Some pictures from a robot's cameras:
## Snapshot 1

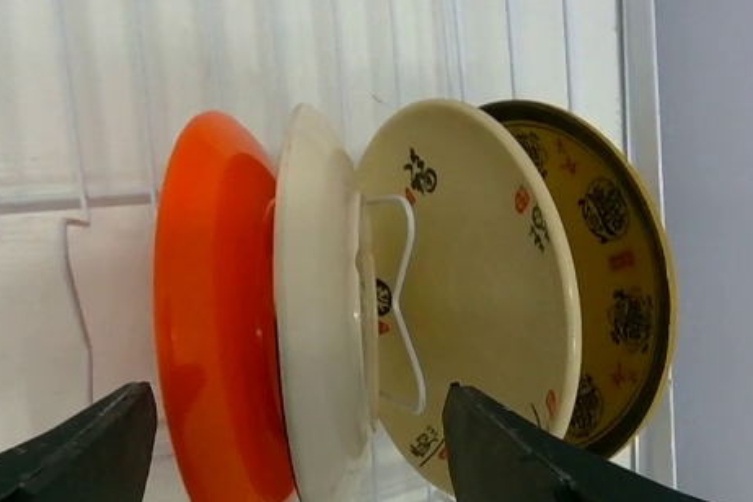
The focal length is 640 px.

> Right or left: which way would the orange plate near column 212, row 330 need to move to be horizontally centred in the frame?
right
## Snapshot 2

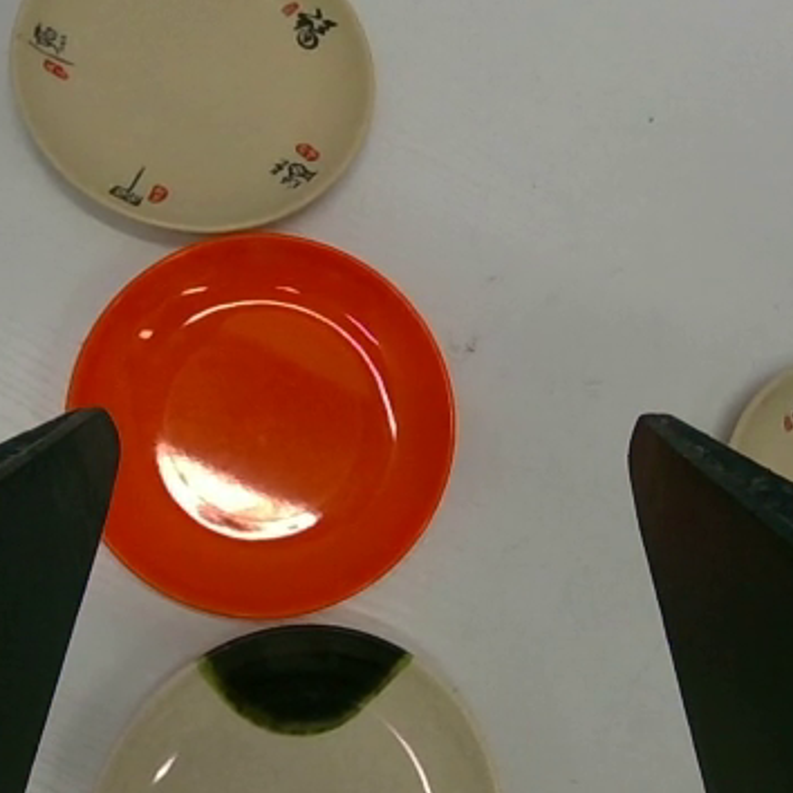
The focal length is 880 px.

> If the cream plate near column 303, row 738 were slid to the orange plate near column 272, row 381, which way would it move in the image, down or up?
up
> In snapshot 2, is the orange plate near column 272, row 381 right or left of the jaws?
left
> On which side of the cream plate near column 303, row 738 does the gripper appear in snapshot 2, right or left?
right
